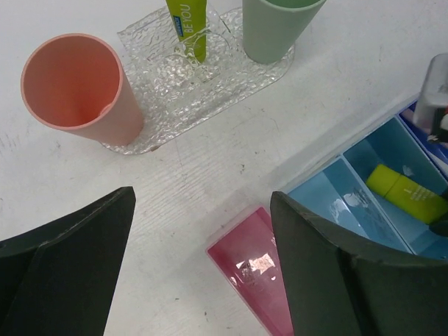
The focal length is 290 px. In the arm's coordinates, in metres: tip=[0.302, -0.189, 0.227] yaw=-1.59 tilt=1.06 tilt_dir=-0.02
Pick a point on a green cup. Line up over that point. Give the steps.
Green cup: pixel (279, 10)
Going straight down, the gripper lands at: (206, 206)
Offset right in the image ≈ 0.064 m
Offset up in the image ≈ 0.169 m
Image right, in the arm's axes = (cos(yaw), sin(yaw)) = (cos(-1.59), sin(-1.59)) = (-0.019, -1.000)
Image up, in the arm's axes = (-sin(yaw), cos(yaw)) = (1.000, -0.019)
Move = offset right × image right + offset up × image up = 0.064 × (-0.019, -1.000) + 0.169 × (1.000, -0.019) = (0.168, -0.067) m
Target = tip + move = (0.302, -0.189) + (0.168, -0.067) = (0.470, -0.256) m
Distance to move = √(0.168² + (-0.067)²) = 0.181 m
Already lined up (within 0.02 m)? 0.181 ≥ 0.02, so no
